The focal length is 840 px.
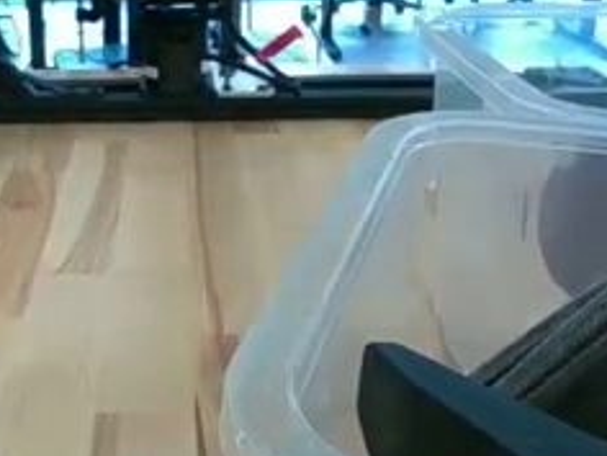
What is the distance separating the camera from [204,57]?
731 mm

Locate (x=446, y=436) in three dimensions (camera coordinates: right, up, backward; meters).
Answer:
(0.014, -0.021, -0.088)

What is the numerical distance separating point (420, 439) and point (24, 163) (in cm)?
58.5

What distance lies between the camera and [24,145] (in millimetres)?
663

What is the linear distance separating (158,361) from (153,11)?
0.39 meters

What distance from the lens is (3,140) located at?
0.67 meters

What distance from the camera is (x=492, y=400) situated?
0.09m

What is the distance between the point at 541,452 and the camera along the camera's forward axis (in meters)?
0.08

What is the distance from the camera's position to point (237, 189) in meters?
0.60

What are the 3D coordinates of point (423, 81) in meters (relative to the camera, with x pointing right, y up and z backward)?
(0.103, 0.133, -0.808)

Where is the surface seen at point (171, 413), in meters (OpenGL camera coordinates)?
(-0.059, -0.082, -0.366)

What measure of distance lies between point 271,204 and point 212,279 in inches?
4.47

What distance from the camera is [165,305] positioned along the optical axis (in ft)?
1.48

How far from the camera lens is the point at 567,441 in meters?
0.08

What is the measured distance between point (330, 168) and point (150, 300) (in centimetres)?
23.7

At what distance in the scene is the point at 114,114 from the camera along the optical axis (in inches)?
28.75

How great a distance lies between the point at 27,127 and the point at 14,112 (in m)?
0.03
